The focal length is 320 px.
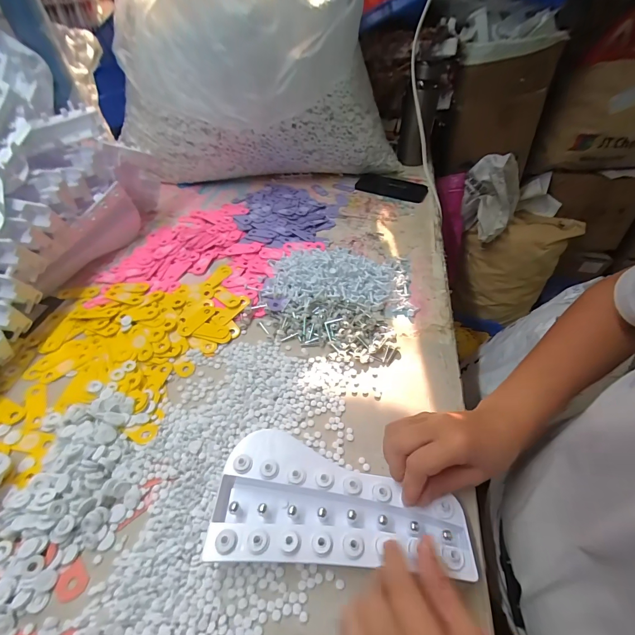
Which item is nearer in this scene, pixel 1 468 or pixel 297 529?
pixel 297 529

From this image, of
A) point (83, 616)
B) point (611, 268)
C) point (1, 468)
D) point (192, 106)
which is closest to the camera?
point (83, 616)

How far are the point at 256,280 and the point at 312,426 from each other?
0.268m

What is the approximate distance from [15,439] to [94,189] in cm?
39.2

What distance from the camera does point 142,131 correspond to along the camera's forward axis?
711 mm

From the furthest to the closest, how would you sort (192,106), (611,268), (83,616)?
(611,268) > (192,106) > (83,616)

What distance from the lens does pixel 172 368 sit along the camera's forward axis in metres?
0.428

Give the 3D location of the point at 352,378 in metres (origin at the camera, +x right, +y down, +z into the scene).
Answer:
(0.046, 0.079, 0.418)

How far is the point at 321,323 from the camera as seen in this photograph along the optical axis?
0.463 metres

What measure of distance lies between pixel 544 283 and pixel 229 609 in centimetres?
130.5

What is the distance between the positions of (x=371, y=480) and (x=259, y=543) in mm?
113

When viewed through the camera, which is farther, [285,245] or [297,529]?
[285,245]

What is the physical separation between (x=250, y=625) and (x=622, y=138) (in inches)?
62.49

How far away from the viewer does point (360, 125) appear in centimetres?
73.1

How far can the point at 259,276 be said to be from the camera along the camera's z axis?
0.544 metres

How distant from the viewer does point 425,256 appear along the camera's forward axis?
1.945 ft

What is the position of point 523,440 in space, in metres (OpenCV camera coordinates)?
(0.207, 0.124, 0.321)

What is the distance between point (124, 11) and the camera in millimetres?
593

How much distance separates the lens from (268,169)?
75.9cm

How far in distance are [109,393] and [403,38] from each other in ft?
3.678

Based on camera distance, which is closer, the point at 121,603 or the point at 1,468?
the point at 121,603

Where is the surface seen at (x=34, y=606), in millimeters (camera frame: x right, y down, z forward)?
(-240, 246, 271)

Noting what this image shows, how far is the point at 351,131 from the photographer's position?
0.722m
